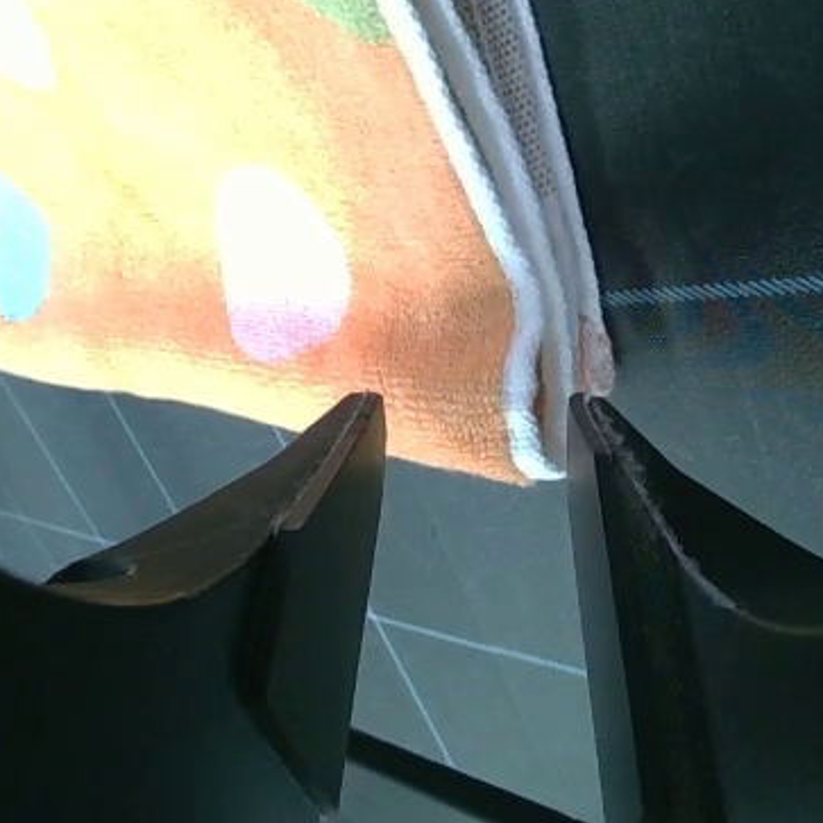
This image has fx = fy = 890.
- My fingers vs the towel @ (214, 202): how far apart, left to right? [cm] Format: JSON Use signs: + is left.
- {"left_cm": 5.8}
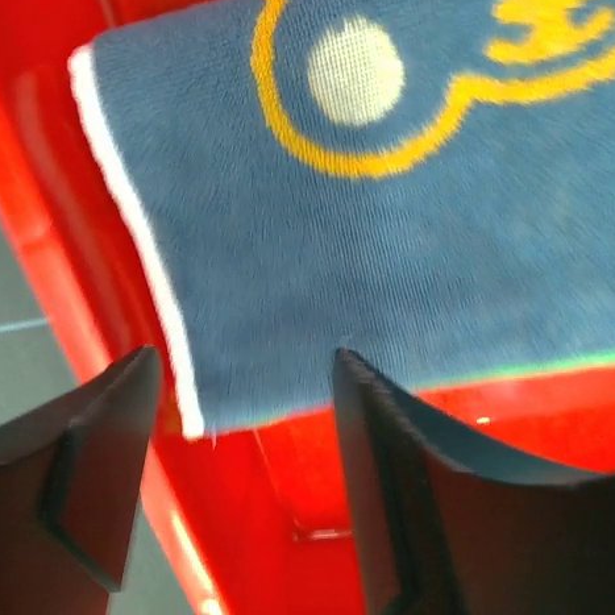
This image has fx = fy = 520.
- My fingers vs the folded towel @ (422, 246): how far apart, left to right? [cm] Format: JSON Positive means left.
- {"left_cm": -5.5}
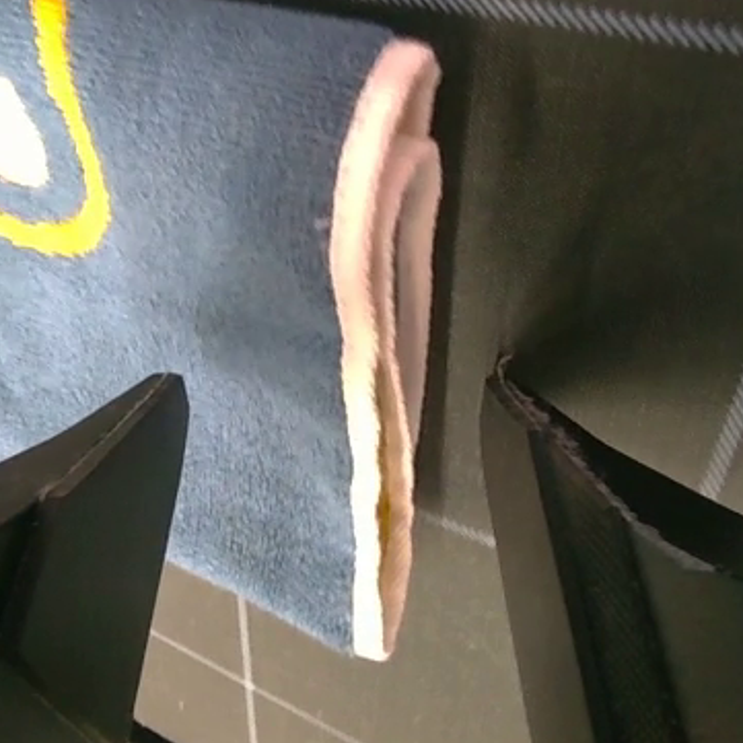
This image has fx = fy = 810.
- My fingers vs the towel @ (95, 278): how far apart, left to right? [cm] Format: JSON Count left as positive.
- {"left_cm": 4.5}
